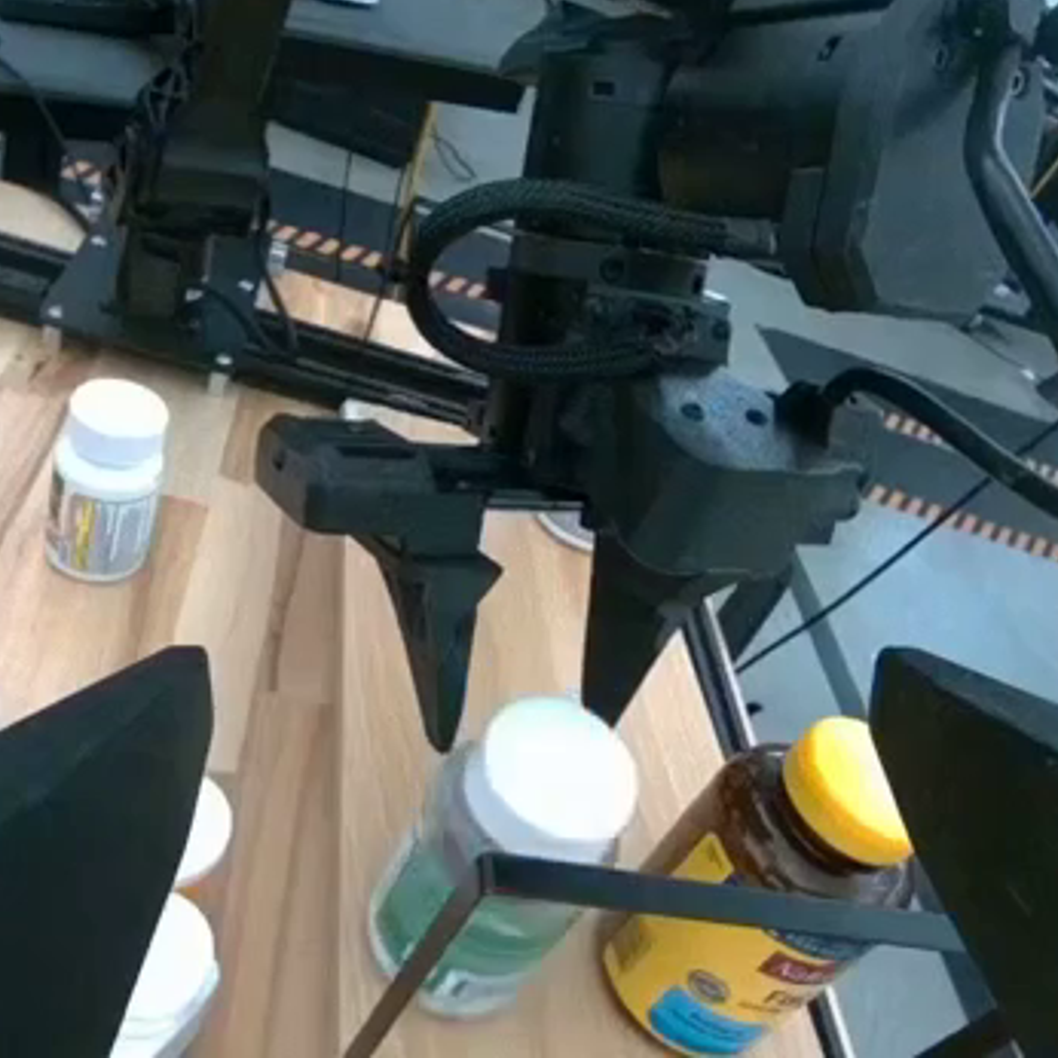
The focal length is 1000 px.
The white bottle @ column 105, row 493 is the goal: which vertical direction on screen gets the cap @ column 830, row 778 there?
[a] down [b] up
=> b
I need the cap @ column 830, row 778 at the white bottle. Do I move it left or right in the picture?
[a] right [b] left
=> b
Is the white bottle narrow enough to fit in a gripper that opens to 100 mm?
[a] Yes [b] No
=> a
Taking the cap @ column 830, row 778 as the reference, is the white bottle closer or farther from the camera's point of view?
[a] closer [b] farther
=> b
